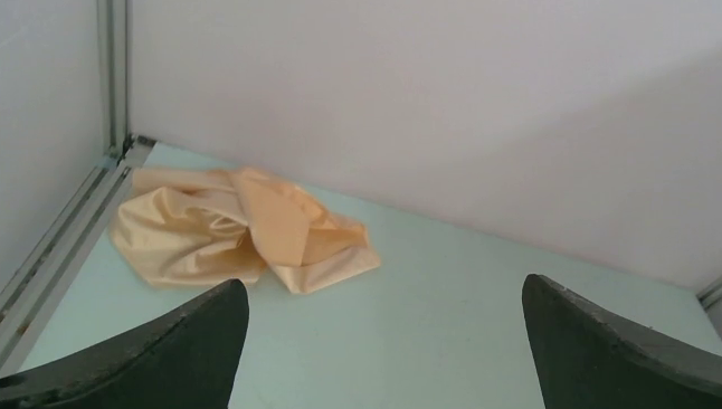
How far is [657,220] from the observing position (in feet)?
2.817

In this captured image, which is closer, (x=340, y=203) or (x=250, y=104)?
(x=250, y=104)

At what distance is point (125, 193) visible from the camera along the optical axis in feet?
2.285

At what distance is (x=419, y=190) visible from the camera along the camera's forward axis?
2.748ft

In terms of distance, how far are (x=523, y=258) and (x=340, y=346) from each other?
0.424m

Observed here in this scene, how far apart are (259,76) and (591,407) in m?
0.689

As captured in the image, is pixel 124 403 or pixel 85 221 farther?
pixel 85 221

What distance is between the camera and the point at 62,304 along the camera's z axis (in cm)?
55.3

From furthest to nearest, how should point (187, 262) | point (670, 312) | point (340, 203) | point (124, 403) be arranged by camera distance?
point (670, 312)
point (340, 203)
point (187, 262)
point (124, 403)

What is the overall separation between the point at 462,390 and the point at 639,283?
535mm

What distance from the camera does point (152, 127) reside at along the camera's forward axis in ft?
2.571

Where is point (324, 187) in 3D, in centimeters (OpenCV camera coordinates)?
(-6.2, -2.9, 84.3)

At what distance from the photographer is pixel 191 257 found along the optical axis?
62.4cm

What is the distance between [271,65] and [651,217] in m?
0.715

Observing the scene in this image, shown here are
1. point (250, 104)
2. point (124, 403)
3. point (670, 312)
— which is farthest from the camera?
point (670, 312)

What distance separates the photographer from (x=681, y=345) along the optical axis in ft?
0.276

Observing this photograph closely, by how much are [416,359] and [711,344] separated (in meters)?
0.665

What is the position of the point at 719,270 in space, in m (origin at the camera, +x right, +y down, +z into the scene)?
(0.744, 0.137, 0.943)

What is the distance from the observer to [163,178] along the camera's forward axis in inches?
26.85

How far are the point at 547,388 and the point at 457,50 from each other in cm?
61.6

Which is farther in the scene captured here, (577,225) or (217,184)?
(577,225)

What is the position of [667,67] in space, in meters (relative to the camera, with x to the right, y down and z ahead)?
(0.439, -0.196, 0.669)

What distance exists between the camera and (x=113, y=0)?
640 mm
